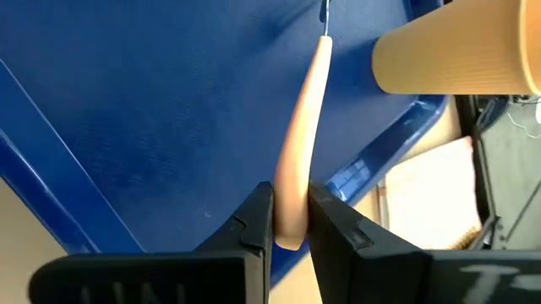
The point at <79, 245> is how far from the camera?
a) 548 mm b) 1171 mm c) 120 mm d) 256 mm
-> c
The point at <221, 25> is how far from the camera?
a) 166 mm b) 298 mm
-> a
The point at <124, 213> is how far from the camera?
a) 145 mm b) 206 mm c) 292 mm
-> a
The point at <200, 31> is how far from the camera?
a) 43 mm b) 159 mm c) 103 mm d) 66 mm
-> b
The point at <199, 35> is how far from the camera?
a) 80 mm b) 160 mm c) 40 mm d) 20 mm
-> b
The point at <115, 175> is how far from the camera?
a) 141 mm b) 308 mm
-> a
